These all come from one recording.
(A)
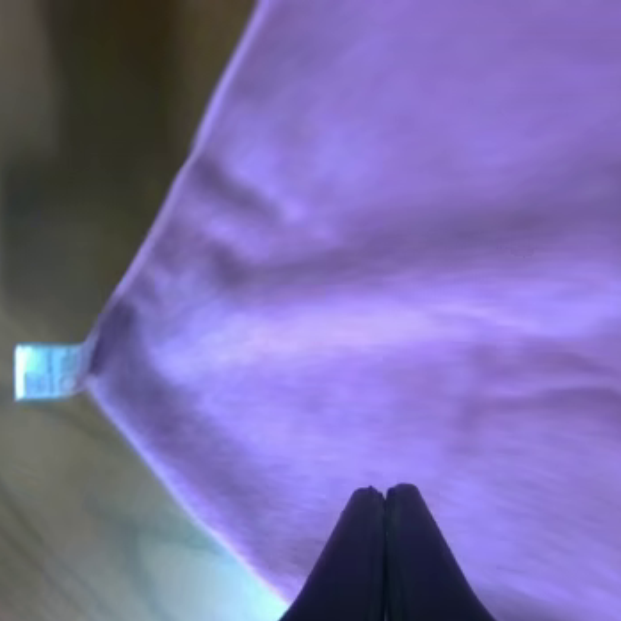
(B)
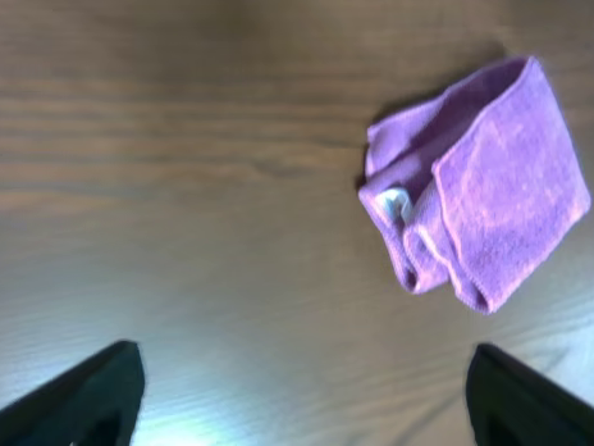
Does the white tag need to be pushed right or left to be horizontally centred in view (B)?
left

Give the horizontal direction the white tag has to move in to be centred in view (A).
right

